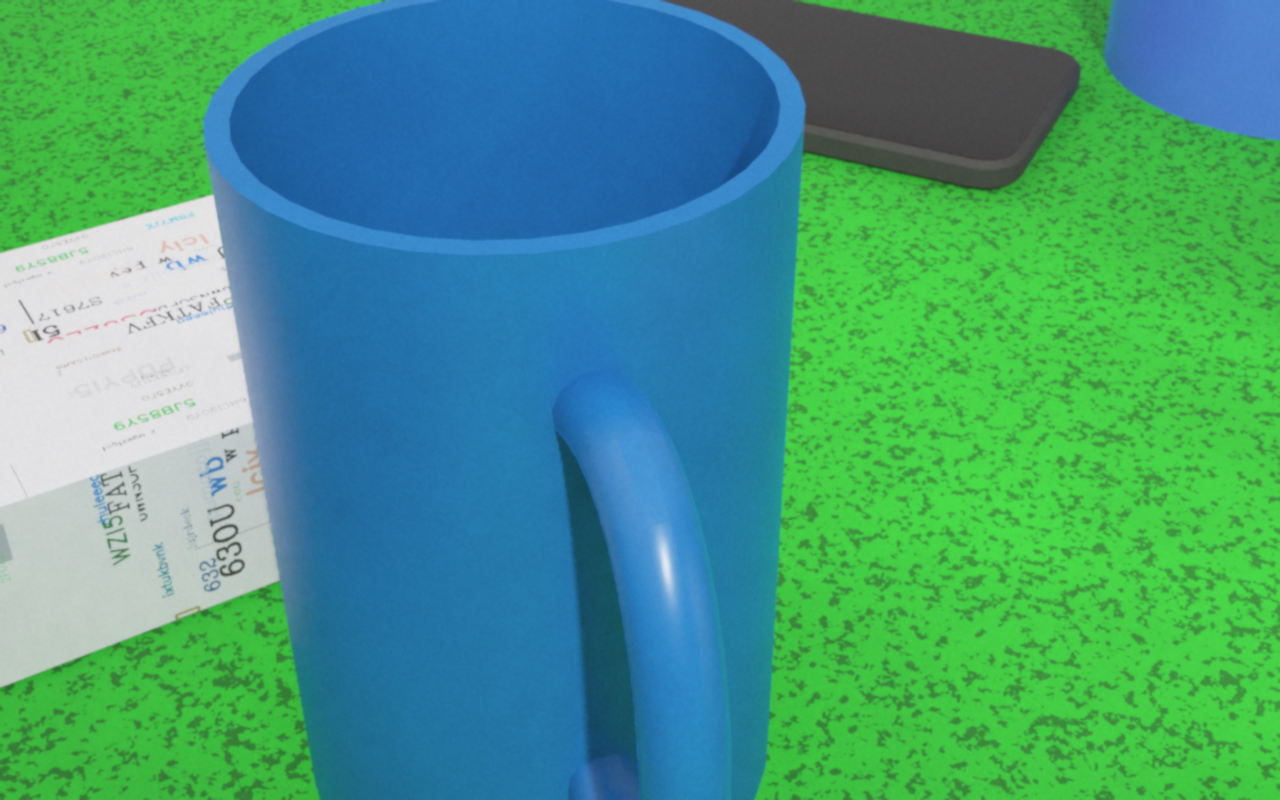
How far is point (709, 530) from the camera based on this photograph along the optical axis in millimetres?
210

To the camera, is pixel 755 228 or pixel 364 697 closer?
pixel 755 228

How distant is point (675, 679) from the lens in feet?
0.554

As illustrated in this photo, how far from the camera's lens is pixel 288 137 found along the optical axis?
0.222m

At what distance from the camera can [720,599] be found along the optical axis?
0.718ft

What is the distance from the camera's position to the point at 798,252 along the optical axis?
0.389m

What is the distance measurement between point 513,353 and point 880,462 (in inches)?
6.13

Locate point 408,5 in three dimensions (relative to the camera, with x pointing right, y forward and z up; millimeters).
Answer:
(-31, 228, 53)

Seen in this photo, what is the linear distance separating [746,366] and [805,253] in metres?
0.192

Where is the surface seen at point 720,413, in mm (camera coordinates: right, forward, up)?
(10, 200, -2)

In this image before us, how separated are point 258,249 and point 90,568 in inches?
4.22

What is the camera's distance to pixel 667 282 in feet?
0.602

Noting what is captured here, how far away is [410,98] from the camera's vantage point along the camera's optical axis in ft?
0.773

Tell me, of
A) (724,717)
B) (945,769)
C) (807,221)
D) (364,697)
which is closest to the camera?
(724,717)

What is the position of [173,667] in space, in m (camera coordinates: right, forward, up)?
(-0.078, 0.281, -0.045)

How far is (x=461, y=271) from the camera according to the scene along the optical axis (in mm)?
176

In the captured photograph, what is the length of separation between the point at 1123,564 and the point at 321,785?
146 millimetres

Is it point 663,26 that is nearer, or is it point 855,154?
point 663,26

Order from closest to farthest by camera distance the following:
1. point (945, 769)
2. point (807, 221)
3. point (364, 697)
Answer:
point (364, 697)
point (945, 769)
point (807, 221)

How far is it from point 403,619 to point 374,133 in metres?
0.070

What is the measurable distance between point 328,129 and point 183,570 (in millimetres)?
93

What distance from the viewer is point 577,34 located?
23.3 cm
